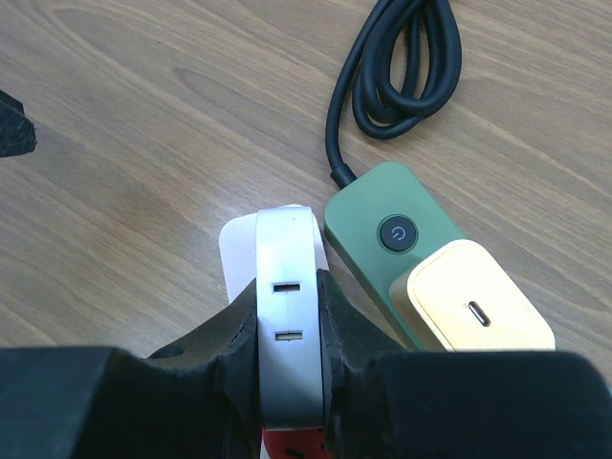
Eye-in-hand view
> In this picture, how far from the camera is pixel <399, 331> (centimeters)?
15.9cm.
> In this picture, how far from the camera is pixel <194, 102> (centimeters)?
21.5cm.
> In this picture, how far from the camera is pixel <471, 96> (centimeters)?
20.2cm.
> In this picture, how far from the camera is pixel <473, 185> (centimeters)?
19.2cm.
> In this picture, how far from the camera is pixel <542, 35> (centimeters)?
20.5cm.
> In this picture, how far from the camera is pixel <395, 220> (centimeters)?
16.2cm.
